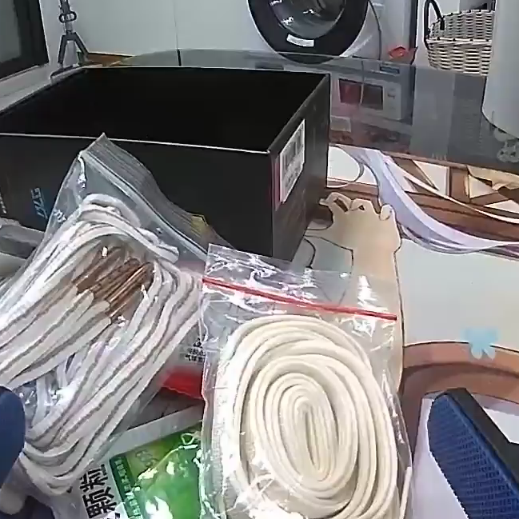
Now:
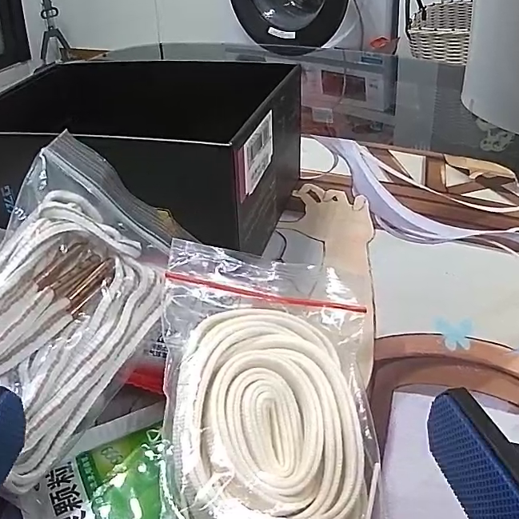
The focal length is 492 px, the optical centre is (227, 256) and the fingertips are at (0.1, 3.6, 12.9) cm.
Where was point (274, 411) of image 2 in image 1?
[310, 416]
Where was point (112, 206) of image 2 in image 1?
[149, 211]
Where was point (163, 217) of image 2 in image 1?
[198, 222]
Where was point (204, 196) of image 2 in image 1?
[240, 202]
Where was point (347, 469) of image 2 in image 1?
[381, 472]
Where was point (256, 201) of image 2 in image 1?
[288, 209]
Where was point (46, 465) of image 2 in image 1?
[82, 467]
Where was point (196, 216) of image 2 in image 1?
[230, 222]
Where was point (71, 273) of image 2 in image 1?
[110, 277]
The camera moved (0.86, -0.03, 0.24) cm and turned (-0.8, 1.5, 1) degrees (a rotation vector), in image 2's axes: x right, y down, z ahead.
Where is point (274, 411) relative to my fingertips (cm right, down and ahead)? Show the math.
Match in image 1: (310, 416)
Lens distortion: too large to triangulate
Depth by eye ≈ 14.5 cm
Right of the camera ≈ 1.4 cm
Down from the camera ≈ 4.8 cm
Offset = (right, down, depth) - fingertips = (1.4, 4.8, 14.5) - (0.1, 3.6, 12.9) = (1.3, 1.2, 1.6) cm
Between the fingers? maybe
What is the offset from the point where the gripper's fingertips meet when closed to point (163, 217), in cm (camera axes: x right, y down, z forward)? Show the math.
Match in image 1: (198, 222)
Lens distortion: small
With the camera's turn undone = (198, 222) rotated by (0.8, -1.5, -1) degrees = (184, 216)
Shift in x = 184 - 163 = 21 px
Pixels from centre = 184 - 227 = -43 px
Depth = (focal length · move right - pixels from centre · move ahead) / shift = (492 · 0.86 - (-43) · 0.24) / 21 = (423.12 - (-10.32)) / 21 = 433.44 / 21 = 20.6 cm
Right of the camera = (x - centre x) · depth / focal length = (163 - 227) · 20.6 / 492 = -2.7 cm
Down from the camera = (y - centre y) · depth / focal length = (217 - 256) · 20.6 / 492 = -1.6 cm
Offset = (right, down, depth) - fingertips = (-2.7, -1.6, 20.6) - (0.1, 3.6, 12.9) = (-2.8, -5.2, 7.7) cm
Between the fingers? no
